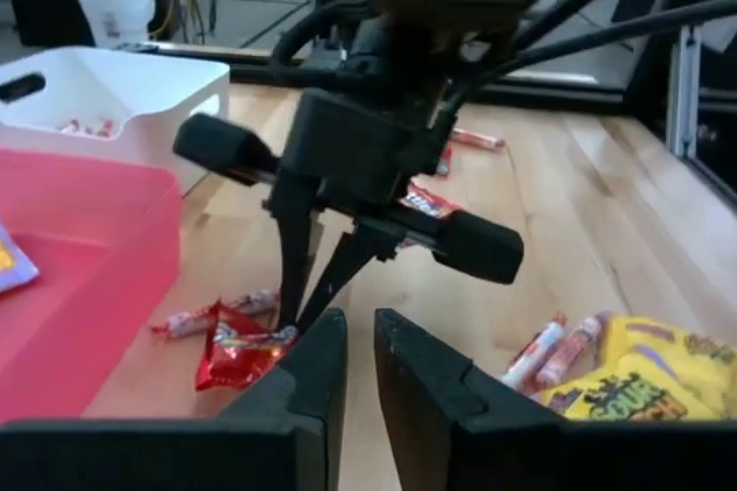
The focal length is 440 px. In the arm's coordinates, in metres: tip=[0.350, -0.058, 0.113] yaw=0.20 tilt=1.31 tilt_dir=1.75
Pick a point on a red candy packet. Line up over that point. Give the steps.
Red candy packet: at (244, 348)
Going straight down, the gripper lands: below the picture
Error right in the picture ≈ -0.043 m
Error up in the picture ≈ 0.072 m
Picture right, in the arm's axes = (cos(yaw), sin(yaw)) = (cos(0.20), sin(0.20)) = (0.980, 0.199)
Picture up, in the arm's axes = (-sin(yaw), cos(yaw)) = (-0.199, 0.980)
Move = error right × picture right + error up × picture up = -0.043 × (0.980, 0.199) + 0.072 × (-0.199, 0.980) = (-0.056, 0.062) m
Goal = tip + move = (0.350, -0.058) + (-0.056, 0.062) = (0.294, 0.004) m
Length of the move = √((-0.056)² + 0.062²) = 0.084 m
Lined up before the move (within 0.02 m)? 0.084 ≥ 0.02, so no
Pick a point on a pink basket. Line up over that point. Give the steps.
Pink basket: at (14, 360)
Going straight down, the gripper lands: below the picture
Error right in the picture ≈ -0.122 m
Error up in the picture ≈ 0.032 m
Picture right, in the arm's axes = (cos(yaw), sin(yaw)) = (cos(0.20), sin(0.20)) = (0.980, 0.199)
Picture up, in the arm's axes = (-sin(yaw), cos(yaw)) = (-0.199, 0.980)
Move = error right × picture right + error up × picture up = -0.122 × (0.980, 0.199) + 0.032 × (-0.199, 0.980) = (-0.126, 0.007) m
Goal = tip + move = (0.350, -0.058) + (-0.126, 0.007) = (0.224, -0.051) m
Length of the move = √((-0.126)² + 0.007²) = 0.126 m
Lined up before the move (within 0.02 m)? 0.126 ≥ 0.02, so no
